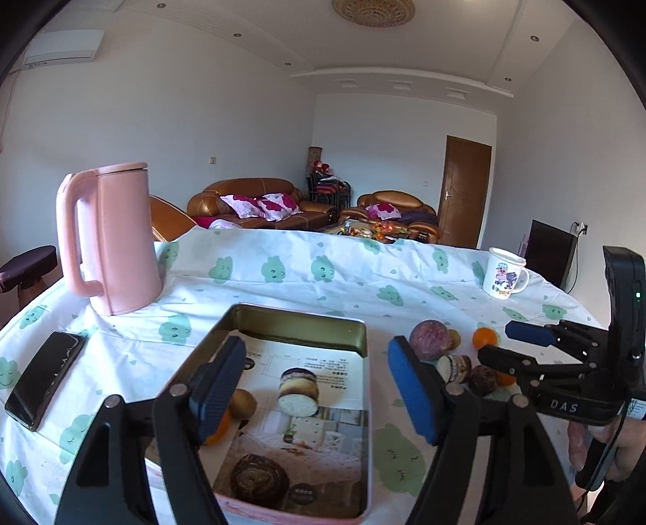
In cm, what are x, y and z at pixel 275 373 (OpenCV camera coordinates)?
(-4.0, 9.6, 22.9)

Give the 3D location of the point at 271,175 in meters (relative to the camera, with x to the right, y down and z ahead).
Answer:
(-0.690, -1.585, 3.598)

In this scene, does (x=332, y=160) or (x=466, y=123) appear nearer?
(x=466, y=123)

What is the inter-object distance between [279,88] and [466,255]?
157.70 inches

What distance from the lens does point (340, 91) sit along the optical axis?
3744 mm

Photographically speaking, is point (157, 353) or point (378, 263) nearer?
point (157, 353)

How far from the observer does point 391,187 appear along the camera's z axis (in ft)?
13.46

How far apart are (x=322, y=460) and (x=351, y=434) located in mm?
34

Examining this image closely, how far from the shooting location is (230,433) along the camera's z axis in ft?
0.52

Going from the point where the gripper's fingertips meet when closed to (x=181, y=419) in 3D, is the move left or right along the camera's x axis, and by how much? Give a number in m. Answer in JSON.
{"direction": "left", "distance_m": 0.043}

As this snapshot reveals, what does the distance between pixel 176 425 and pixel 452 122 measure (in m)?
4.89

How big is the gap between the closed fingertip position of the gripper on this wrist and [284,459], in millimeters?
103

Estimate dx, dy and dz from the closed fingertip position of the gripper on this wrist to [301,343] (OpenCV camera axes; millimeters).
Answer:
(-16, 42, 147)

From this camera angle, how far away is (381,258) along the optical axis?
0.49 metres

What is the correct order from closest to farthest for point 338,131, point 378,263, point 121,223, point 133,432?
point 133,432
point 121,223
point 378,263
point 338,131

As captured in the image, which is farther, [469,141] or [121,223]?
[469,141]

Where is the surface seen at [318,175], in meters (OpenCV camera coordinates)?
(0.048, -1.776, 4.099)

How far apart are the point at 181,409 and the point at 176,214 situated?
1326 millimetres

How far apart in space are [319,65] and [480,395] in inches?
171.77

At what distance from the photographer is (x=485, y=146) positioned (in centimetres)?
313.1

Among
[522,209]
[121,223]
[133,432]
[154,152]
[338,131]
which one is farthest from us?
[338,131]

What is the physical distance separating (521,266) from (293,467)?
1.809 ft

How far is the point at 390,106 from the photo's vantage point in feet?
11.82

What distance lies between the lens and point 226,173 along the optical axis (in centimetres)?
278.0

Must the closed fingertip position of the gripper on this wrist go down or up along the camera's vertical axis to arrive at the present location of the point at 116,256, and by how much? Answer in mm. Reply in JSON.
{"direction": "up", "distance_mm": 62}

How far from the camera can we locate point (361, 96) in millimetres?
3731

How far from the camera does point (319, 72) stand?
9.891ft
